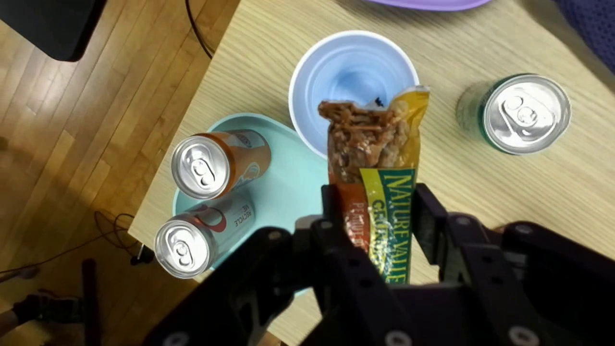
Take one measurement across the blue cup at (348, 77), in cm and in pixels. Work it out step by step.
True size ≈ 8.8 cm
Opposite edges: (292, 122), (393, 43)
Size in pixels = √((393 − 292)² + (122 − 43)²) = 128 px
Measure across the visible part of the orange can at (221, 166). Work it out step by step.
True size ≈ 5.3 cm
Opposite edges: (218, 132), (224, 194)
Size in pixels = √((224 − 218)² + (194 − 132)²) = 62 px
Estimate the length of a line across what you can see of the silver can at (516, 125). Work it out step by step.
True size ≈ 5.5 cm
Opposite edges: (506, 77), (523, 154)
Size in pixels = √((523 − 506)² + (154 − 77)²) = 79 px
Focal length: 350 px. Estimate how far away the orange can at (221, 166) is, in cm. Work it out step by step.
Depth = focal length × true size ÷ size in pixels = 350 × 5.3 ÷ 62 = 29.9 cm
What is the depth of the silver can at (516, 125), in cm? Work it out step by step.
Depth = focal length × true size ÷ size in pixels = 350 × 5.5 ÷ 79 = 24.4 cm
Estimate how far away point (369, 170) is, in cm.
14.9
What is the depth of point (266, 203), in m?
0.403
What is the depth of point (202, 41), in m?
1.118
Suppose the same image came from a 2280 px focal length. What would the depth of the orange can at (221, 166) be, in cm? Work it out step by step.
Depth = focal length × true size ÷ size in pixels = 2280 × 5.3 ÷ 62 = 194.9 cm
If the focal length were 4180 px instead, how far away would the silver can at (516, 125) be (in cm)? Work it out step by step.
Depth = focal length × true size ÷ size in pixels = 4180 × 5.5 ÷ 79 = 291.0 cm
